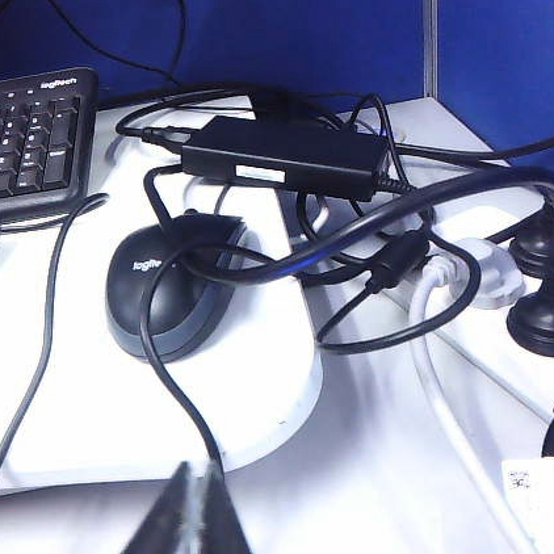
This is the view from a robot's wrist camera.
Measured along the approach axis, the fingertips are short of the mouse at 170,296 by 14 cm.
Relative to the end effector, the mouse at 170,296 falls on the left.
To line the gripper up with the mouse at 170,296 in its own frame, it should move 3 cm left and 7 cm down.
